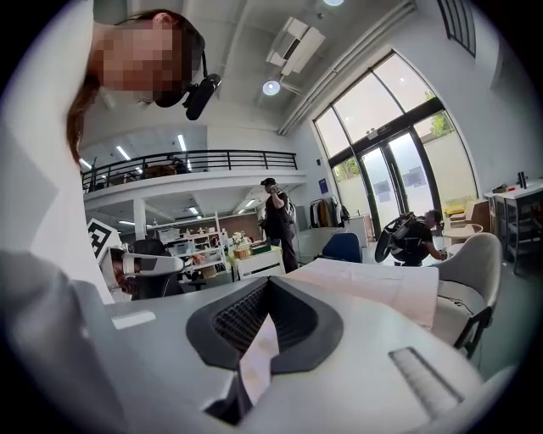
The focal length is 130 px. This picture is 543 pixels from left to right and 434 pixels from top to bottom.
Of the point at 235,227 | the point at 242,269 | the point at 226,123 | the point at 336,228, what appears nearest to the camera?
the point at 242,269

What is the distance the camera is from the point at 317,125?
4.004m

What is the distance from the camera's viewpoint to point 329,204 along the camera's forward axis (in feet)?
11.485

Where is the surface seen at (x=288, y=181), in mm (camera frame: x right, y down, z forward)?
(609, -1112, 4257)

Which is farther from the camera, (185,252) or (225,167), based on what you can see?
(225,167)

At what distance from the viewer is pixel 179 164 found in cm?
334.9

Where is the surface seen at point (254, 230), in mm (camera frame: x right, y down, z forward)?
(-981, 1015, 7740)

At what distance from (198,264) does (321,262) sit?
343.8cm

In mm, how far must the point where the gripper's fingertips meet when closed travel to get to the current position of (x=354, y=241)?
1205

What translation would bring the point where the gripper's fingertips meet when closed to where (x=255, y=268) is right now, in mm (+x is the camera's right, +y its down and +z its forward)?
(-108, 355, 815)

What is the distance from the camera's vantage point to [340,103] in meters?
2.979

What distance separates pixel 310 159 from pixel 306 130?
113.5cm

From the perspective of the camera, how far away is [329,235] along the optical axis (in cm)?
288.7

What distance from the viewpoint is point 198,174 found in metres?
3.087

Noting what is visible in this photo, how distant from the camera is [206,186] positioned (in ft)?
10.482

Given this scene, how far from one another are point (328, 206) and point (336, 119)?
288.4 cm

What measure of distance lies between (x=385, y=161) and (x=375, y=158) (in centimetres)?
30.0

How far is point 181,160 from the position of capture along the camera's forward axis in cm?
336.9

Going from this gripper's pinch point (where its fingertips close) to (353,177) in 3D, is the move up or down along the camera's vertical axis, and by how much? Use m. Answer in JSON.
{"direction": "up", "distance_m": 1.128}

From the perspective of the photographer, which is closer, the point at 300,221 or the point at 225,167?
the point at 225,167

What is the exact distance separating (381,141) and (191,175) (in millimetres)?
4936

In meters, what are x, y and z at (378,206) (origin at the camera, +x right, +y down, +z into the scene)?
(2.816, -0.210, 2.764)

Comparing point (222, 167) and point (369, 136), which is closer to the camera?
point (369, 136)

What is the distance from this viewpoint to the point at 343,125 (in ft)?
10.303

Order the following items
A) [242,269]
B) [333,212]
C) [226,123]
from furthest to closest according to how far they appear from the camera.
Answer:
1. [226,123]
2. [333,212]
3. [242,269]

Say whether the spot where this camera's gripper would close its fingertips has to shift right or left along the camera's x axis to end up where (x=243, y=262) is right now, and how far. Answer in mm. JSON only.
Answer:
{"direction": "left", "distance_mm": 199}

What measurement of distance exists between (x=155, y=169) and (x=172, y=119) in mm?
1956
